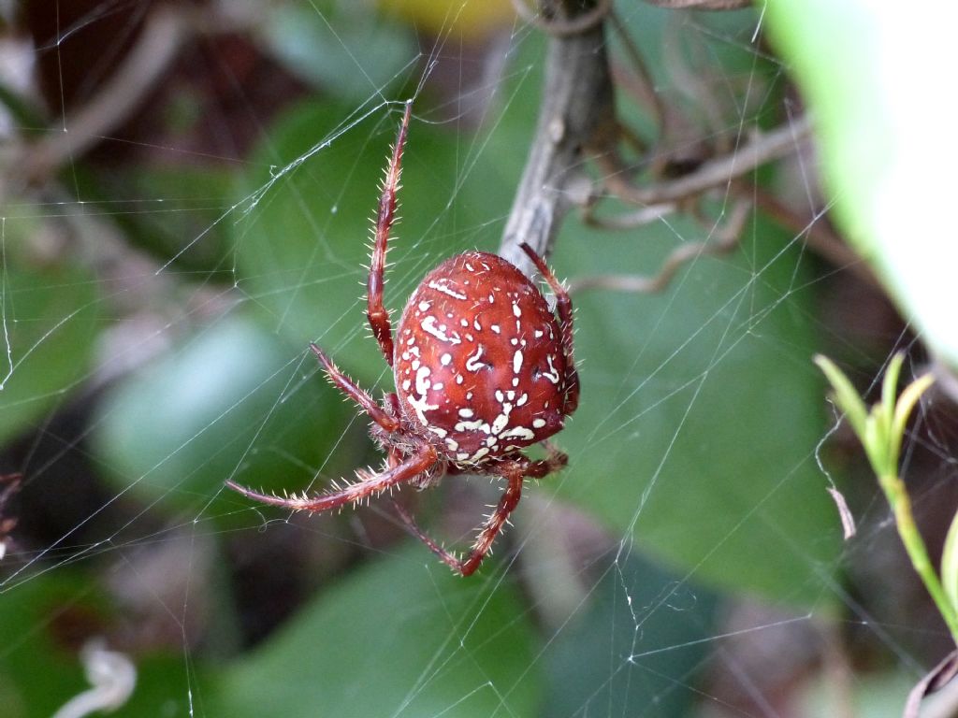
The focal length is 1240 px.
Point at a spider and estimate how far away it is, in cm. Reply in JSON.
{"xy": [457, 381], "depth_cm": 8.3}
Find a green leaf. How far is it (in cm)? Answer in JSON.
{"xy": [703, 409], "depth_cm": 10.3}
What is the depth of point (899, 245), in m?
0.04
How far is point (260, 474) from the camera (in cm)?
10.6
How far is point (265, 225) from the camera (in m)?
0.10
